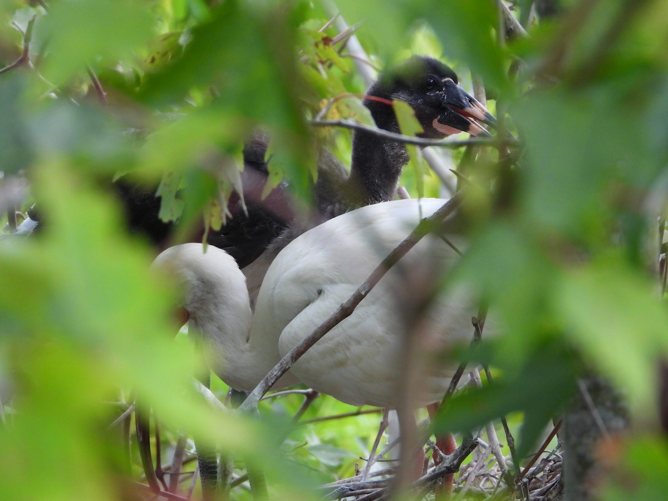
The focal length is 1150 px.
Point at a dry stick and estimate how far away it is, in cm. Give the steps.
Pixel: (347, 304)
Opposite edges: (241, 410), (460, 196)
Span in the image = sqrt((460 - 241)^2 + (410 - 196)^2) = 306 px
True span ≈ 33.0 cm
Distance from the camera = focal length * true span / span in the image = 1150 * 33.0 / 306 = 124.0 cm
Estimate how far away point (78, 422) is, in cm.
86.3
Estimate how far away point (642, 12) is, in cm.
88.8
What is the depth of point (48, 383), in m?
0.864
